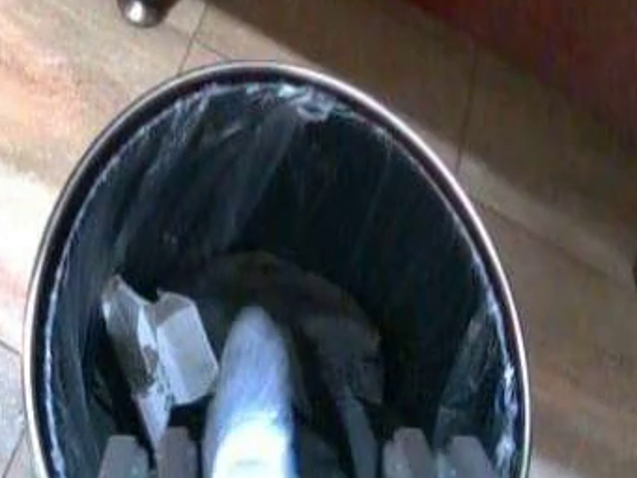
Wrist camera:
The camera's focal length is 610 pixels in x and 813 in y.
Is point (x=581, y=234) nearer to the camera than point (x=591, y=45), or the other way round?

Point (x=591, y=45).

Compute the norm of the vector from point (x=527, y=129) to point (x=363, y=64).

Around 20.2 centimeters.

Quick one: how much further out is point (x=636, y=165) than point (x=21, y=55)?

Around 18.2 centimeters.

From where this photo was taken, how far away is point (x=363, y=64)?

Around 70.5 centimeters.

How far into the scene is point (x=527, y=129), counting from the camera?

Around 74.0 centimeters.

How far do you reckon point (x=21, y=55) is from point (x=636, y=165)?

Around 70.4 centimeters.

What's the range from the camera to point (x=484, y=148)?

Around 71.3 centimeters.

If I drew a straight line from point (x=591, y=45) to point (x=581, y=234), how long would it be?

Around 28.7 centimeters.

